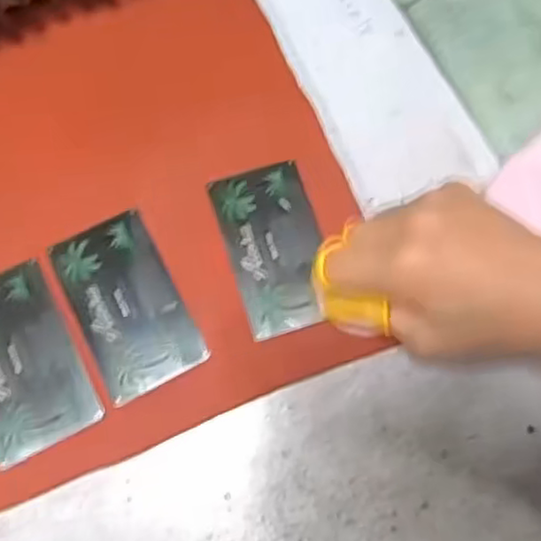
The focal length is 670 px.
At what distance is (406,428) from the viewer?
1.064ft

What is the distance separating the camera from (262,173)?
350mm

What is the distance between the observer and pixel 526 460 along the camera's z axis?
1.049ft

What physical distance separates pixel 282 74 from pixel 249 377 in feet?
0.56

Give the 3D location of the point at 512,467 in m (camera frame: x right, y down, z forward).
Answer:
(0.114, 0.093, 0.319)

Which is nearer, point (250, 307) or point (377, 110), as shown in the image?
point (250, 307)

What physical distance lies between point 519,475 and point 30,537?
0.22 metres

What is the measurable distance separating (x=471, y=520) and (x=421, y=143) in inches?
7.62

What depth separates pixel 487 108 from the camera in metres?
0.37

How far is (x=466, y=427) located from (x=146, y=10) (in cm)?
28.7

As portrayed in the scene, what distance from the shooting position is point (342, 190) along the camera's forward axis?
35.0 centimetres

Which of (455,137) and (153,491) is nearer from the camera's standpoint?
(153,491)

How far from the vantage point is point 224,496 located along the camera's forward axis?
12.35 inches

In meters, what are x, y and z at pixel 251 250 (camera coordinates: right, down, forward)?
(-0.009, -0.011, 0.336)

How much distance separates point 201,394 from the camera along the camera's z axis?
321mm

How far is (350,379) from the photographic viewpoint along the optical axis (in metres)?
0.33

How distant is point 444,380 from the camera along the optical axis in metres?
0.33

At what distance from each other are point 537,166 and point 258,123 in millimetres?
153

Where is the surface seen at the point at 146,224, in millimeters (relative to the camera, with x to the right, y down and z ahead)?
(-63, -24, 340)

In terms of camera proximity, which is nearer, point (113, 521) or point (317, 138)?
point (113, 521)

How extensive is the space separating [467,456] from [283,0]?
271 mm
